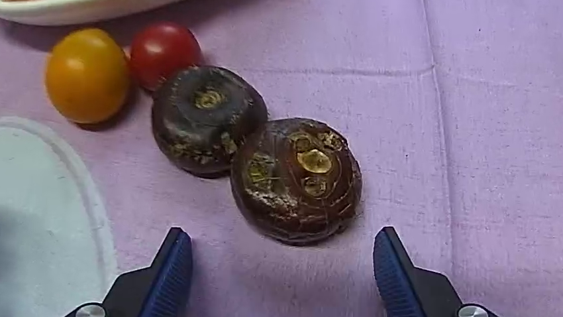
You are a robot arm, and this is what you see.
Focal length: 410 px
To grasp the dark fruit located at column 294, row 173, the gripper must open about 1.6 inches.
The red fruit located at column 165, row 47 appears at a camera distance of 6.1 inches.
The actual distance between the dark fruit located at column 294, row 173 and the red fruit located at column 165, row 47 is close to 3.0 inches.
